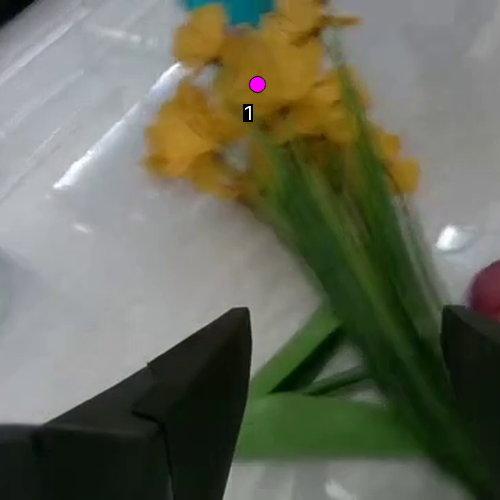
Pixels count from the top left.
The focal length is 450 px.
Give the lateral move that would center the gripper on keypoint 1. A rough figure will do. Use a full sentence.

Relative to the jaws, the side-to-side position of keypoint 1 is 3cm to the left.

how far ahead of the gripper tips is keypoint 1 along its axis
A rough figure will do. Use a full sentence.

Ignoring sideways offset, keypoint 1 is ahead of the fingertips along the gripper's pointing direction by 8cm.

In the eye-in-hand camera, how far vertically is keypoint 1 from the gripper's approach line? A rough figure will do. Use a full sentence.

Looking through the wrist camera, the vertical separation between the gripper's forward line and keypoint 1 is 6cm up.

